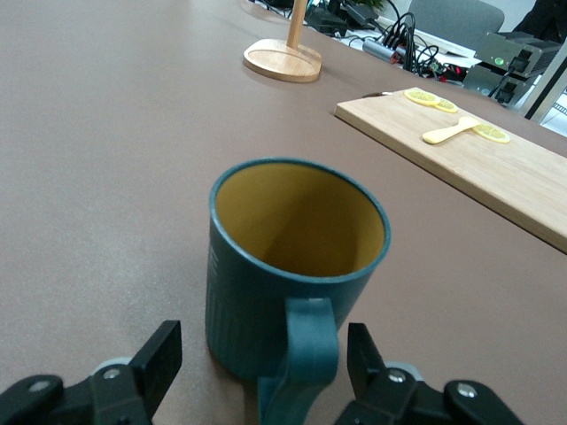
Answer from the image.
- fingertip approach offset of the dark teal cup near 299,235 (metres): 0.052
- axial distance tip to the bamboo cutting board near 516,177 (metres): 0.264
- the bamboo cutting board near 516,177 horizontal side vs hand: right
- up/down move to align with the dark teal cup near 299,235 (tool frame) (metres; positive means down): -0.046
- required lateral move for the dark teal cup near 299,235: right
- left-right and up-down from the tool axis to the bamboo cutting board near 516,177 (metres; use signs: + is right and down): 0.294, -0.087
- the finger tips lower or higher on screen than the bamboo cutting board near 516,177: lower
